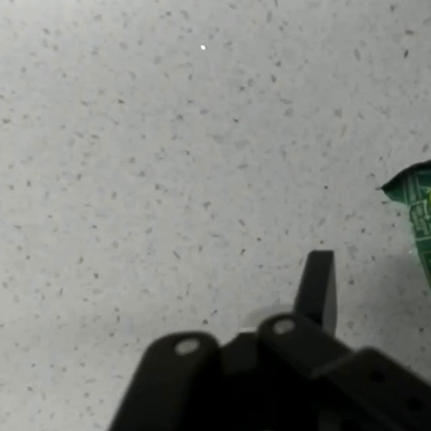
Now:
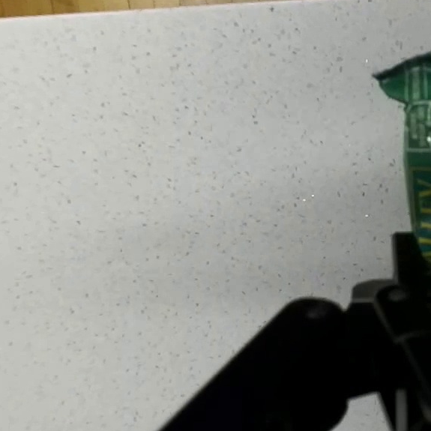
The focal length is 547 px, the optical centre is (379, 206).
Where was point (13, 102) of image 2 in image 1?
out of view
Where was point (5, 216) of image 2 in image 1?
out of view
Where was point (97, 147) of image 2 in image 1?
out of view
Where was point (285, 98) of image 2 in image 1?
out of view
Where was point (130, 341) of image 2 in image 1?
out of view
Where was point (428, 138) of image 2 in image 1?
moved
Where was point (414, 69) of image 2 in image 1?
moved
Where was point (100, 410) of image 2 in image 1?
out of view
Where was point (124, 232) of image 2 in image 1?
out of view
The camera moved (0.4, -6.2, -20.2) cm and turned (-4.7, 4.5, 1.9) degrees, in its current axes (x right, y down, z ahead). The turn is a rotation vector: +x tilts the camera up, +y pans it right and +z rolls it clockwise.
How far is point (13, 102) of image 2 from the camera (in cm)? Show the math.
Match in image 1: out of view, so can't triangulate
Depth by eye ~ 39.0 cm
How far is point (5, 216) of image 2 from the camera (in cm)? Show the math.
Match in image 1: out of view, so can't triangulate
Depth by eye ~ 41.7 cm
